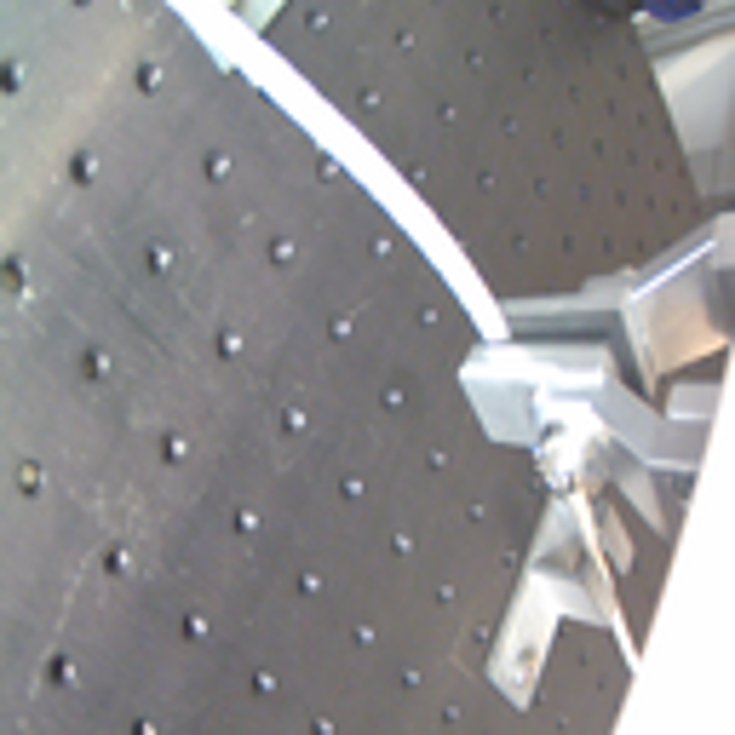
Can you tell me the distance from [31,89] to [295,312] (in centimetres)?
7.6

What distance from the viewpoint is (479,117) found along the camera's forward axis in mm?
198

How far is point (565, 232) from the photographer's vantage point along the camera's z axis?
22.9 cm

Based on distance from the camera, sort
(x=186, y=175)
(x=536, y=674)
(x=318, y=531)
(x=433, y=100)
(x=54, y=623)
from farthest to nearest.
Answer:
1. (x=536, y=674)
2. (x=433, y=100)
3. (x=318, y=531)
4. (x=186, y=175)
5. (x=54, y=623)

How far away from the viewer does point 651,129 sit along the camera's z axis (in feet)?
0.928

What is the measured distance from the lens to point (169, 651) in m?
0.131

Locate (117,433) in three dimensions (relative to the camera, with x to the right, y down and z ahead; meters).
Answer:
(-0.054, 0.011, 0.125)

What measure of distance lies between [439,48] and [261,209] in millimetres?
81

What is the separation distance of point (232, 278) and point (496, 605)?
12.5 cm

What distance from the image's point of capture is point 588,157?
241 millimetres

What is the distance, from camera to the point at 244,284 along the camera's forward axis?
145mm

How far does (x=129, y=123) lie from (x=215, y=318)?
4.0 centimetres

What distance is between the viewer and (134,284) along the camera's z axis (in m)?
0.128

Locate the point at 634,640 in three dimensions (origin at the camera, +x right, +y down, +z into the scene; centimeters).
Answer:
(13.4, 10.1, 26.6)

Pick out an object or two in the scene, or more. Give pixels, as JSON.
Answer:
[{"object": "cable", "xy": [330, 146]}]

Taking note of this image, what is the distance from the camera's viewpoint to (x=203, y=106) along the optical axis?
138 millimetres

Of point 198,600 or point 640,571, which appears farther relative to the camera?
point 640,571
